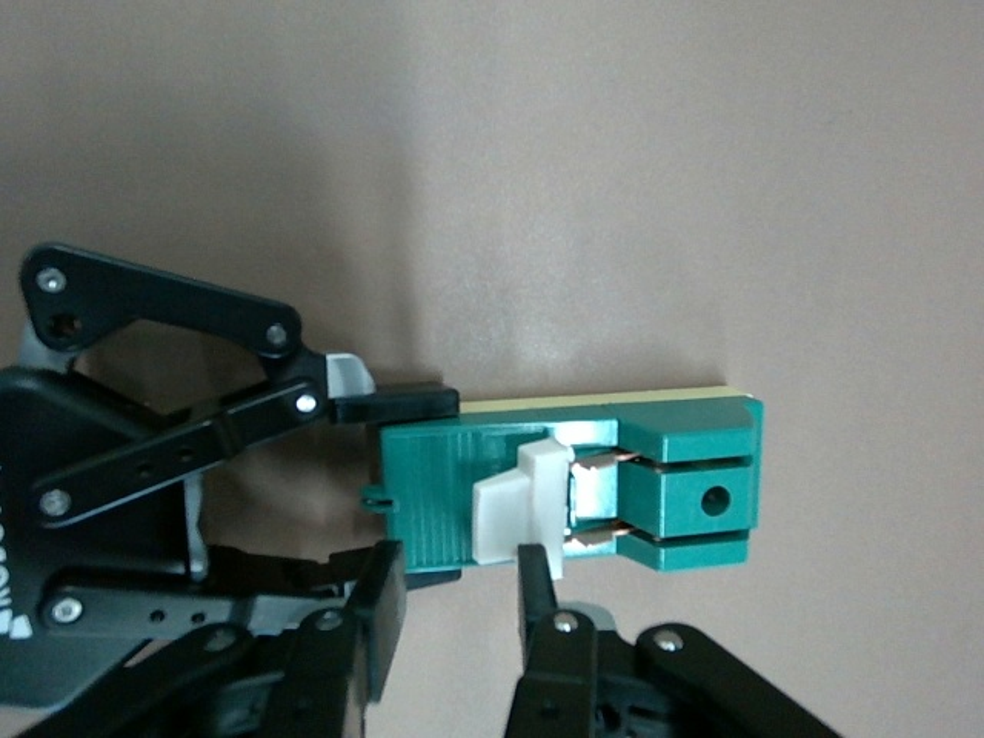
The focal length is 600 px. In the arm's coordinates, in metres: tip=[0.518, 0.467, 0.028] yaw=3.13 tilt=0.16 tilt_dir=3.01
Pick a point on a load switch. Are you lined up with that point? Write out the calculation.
Load switch: pixel (438, 485)
Where the gripper would land: (453, 571)
Error right in the picture ≈ -0.004 m
Error up in the picture ≈ 0.026 m
Picture right, in the arm's axes = (cos(yaw), sin(yaw)) = (cos(3.13), sin(3.13)) = (-1.000, 0.012)
Picture up, in the arm's axes = (-sin(yaw), cos(yaw)) = (-0.012, -1.000)
Move = error right * picture right + error up * picture up = -0.004 * (-1.000, 0.012) + 0.026 * (-0.012, -1.000) = (0.004, -0.026) m
New position = tip + move = (0.518, 0.467) + (0.004, -0.026) = (0.522, 0.441) m
Distance to move = sqrt(0.004^2 + (-0.026)^2) = 0.026 m
Lined up (within 0.02 m)? 0.026 >= 0.02, so no
